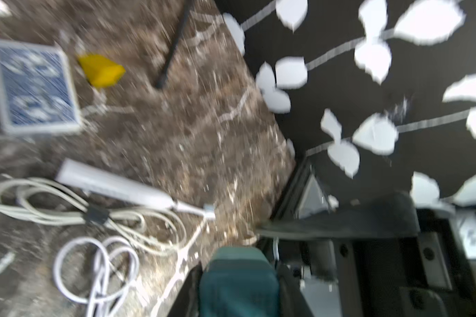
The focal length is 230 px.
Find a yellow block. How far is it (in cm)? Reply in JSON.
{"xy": [102, 71], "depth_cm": 28.7}
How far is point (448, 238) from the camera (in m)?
0.122
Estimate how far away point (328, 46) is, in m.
0.570
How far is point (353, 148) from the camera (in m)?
0.644
